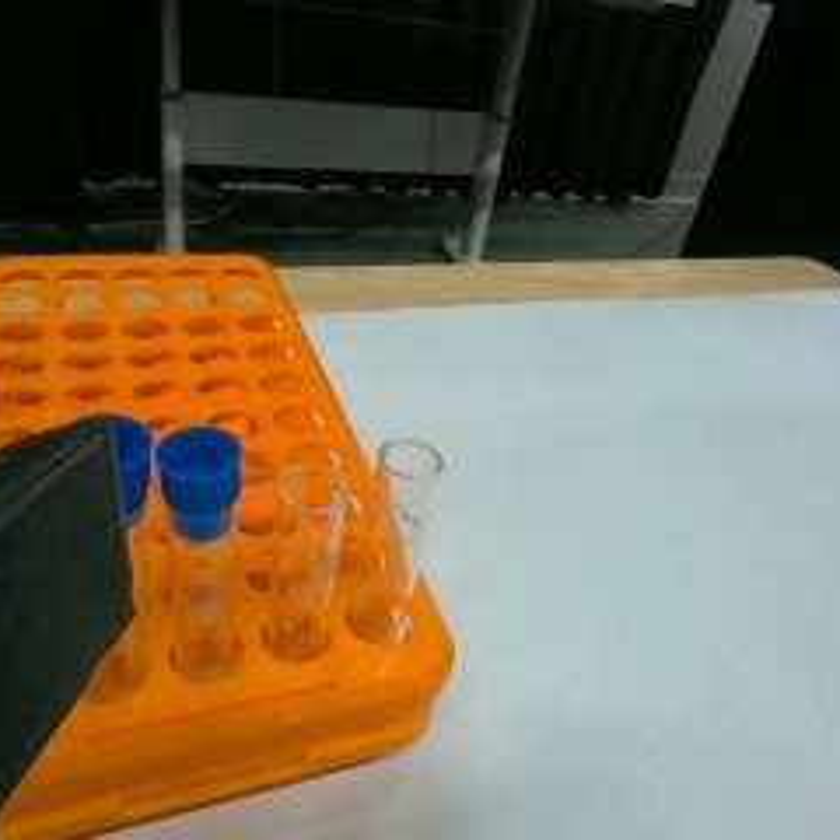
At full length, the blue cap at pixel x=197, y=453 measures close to 2 centimeters.
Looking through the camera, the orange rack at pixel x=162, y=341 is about 29 centimeters away.
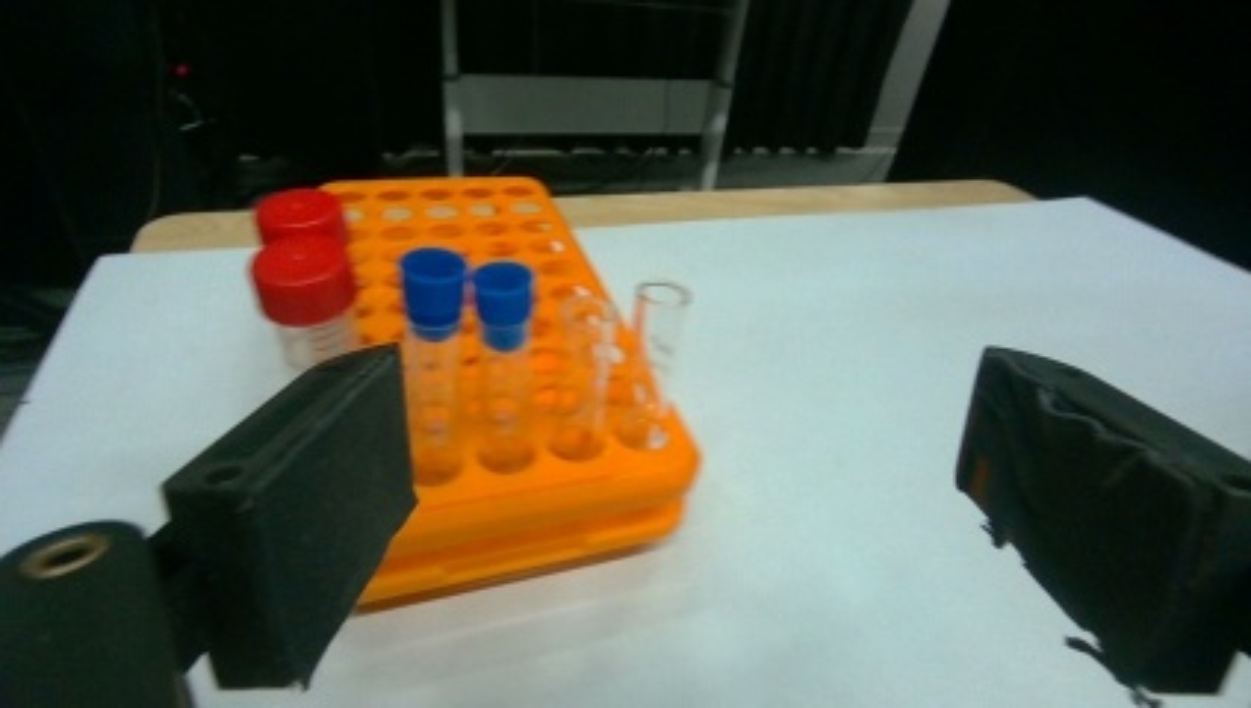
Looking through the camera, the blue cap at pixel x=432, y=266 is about 16 centimeters away.
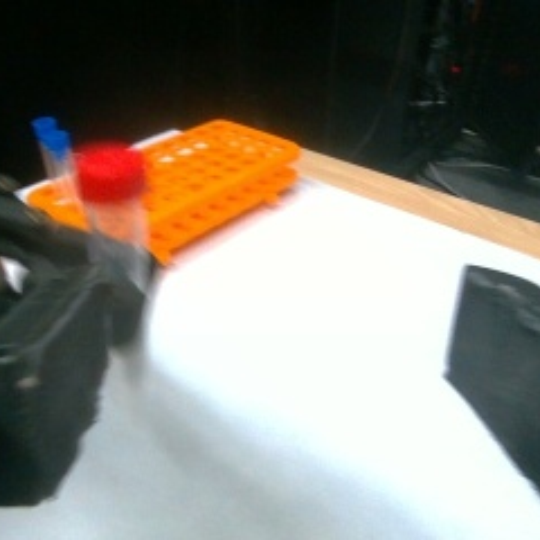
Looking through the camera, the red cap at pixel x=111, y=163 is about 13 centimeters away.
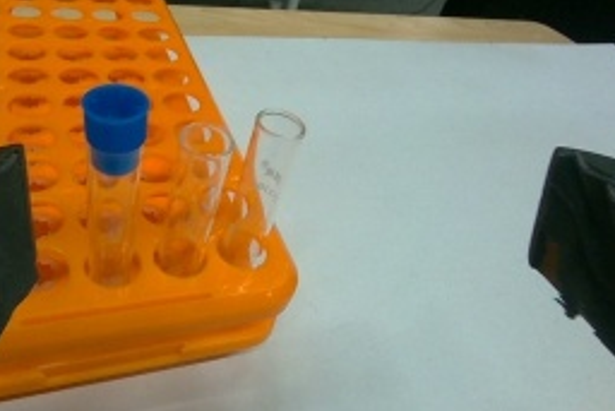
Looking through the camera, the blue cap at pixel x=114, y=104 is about 13 centimeters away.
